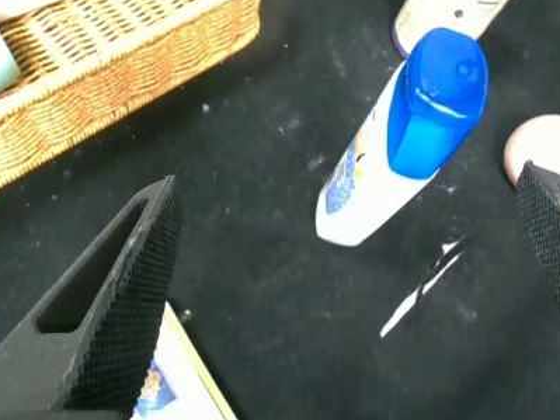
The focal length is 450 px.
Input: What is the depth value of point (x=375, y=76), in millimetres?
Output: 364 millimetres
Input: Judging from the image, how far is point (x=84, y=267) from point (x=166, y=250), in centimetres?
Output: 2.4 centimetres
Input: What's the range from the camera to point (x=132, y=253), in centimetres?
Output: 9.3 centimetres
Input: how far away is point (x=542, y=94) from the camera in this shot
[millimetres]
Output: 385 millimetres
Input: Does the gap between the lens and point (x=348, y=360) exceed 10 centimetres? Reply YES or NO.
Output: YES
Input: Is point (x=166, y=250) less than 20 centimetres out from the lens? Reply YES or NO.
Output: YES
